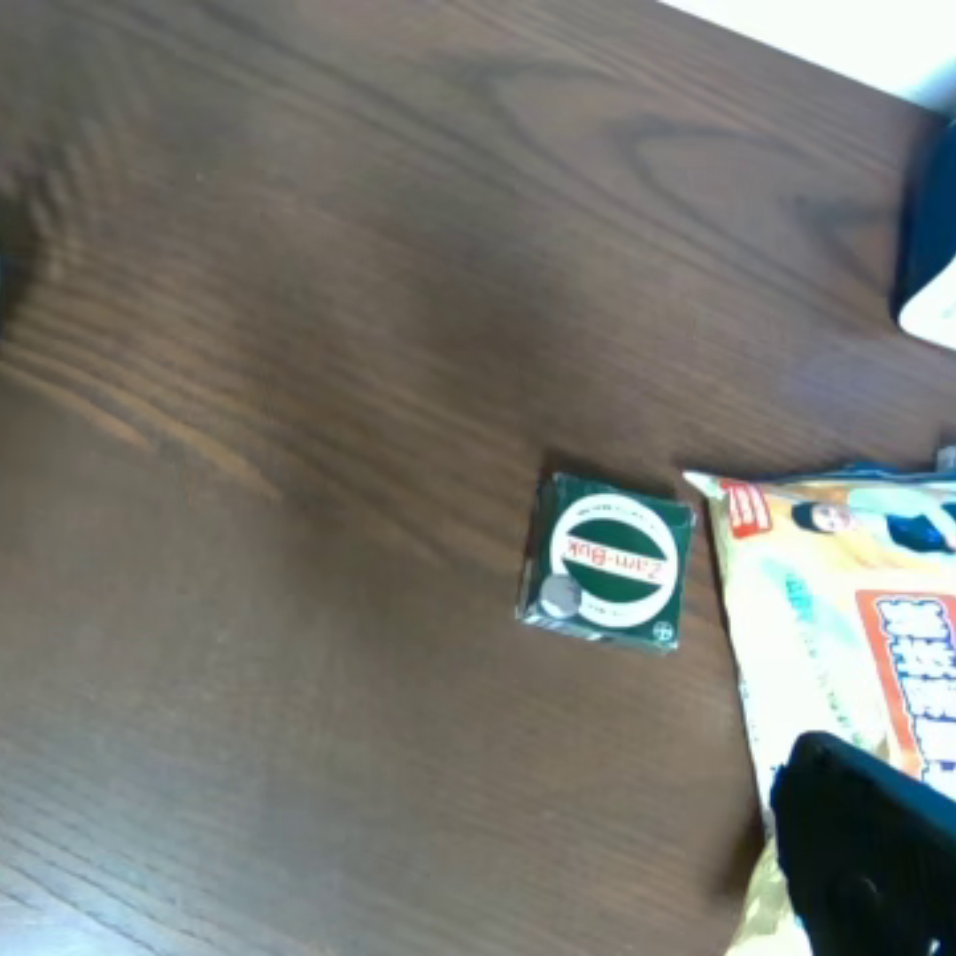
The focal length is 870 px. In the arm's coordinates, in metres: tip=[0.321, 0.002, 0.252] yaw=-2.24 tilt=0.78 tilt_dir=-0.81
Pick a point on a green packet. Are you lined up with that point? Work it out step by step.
Green packet: pixel (606, 532)
Spot straight below the gripper: (253, 766)
Gap right in the image ≈ 0.141 m
Gap up in the image ≈ 0.094 m
Image right, in the arm's axes = (cos(yaw), sin(yaw)) = (cos(-2.24), sin(-2.24)) = (-0.620, -0.784)
Image up, in the arm's axes = (-sin(yaw), cos(yaw)) = (0.784, -0.620)
Move = gap right × image right + gap up × image up = 0.141 × (-0.620, -0.784) + 0.094 × (0.784, -0.620) = (-0.014, -0.169) m
Goal = tip + move = (0.321, 0.002) + (-0.014, -0.169) = (0.307, -0.167) m
Distance to move = √((-0.014)² + (-0.169)²) = 0.170 m
Lined up (within 0.02 m)? 0.170 ≥ 0.02, so no
